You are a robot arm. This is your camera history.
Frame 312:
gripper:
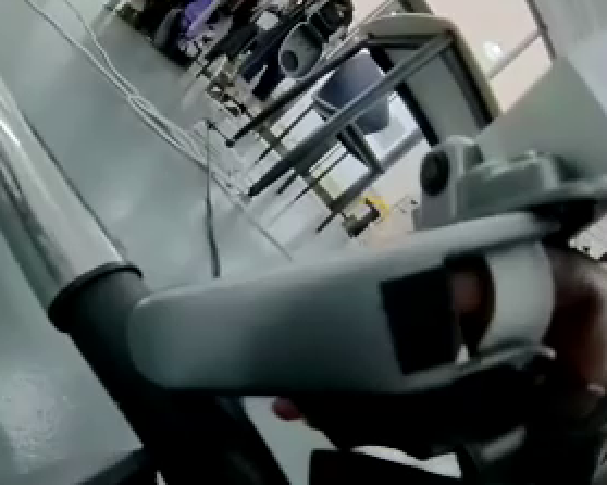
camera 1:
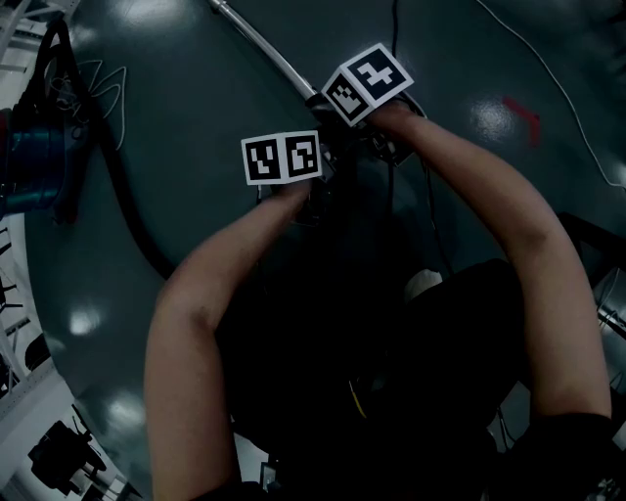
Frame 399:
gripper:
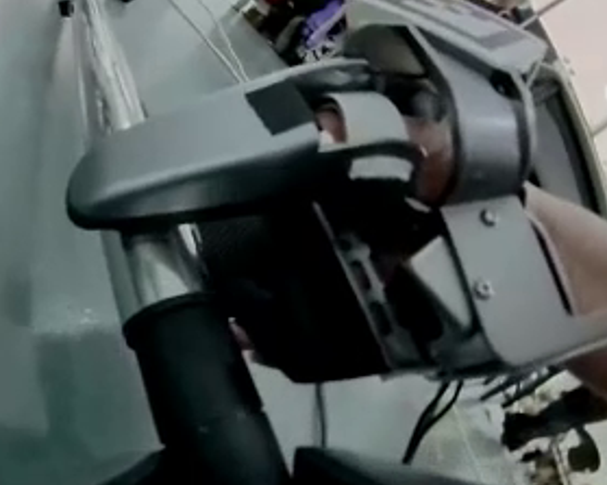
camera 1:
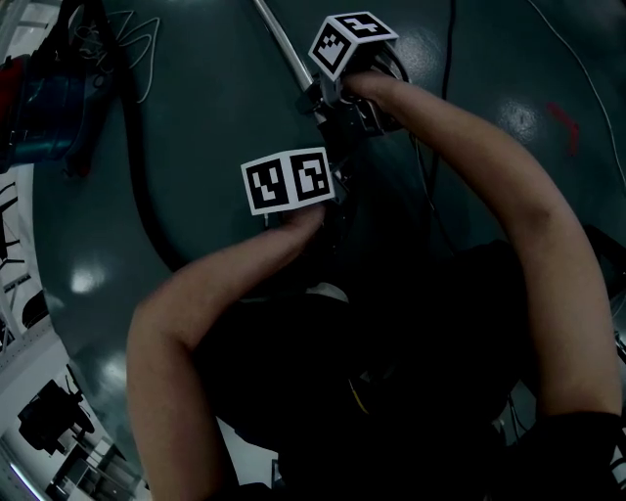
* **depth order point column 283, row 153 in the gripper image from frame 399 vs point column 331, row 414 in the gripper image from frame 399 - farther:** Point column 331, row 414 in the gripper image from frame 399.
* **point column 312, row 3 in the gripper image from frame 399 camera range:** 2.844 m.
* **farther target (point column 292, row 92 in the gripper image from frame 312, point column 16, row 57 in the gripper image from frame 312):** Point column 292, row 92 in the gripper image from frame 312.
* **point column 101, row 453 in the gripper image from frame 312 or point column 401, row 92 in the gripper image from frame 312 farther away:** Point column 401, row 92 in the gripper image from frame 312.
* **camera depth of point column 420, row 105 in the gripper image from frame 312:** 1.422 m.
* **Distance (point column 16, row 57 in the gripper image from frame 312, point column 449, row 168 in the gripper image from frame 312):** 0.561 m.
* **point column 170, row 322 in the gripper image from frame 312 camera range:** 0.078 m.
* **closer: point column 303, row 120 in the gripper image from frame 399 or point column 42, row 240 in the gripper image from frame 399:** Point column 303, row 120 in the gripper image from frame 399.
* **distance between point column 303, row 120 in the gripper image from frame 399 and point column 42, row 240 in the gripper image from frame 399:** 0.171 m.
